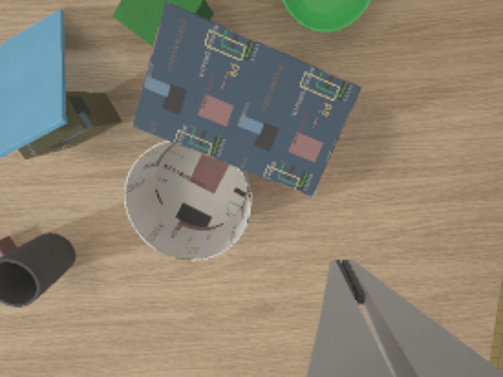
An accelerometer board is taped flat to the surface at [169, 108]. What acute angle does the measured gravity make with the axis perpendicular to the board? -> About 0°.
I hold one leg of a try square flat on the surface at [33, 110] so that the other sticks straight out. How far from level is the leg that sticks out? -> About 43°.
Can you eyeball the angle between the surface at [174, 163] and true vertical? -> About 89°.
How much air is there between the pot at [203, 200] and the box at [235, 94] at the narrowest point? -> About 0.9 centimetres.
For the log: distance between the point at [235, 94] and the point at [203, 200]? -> About 19.9 centimetres.
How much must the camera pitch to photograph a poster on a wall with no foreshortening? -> About 75°.
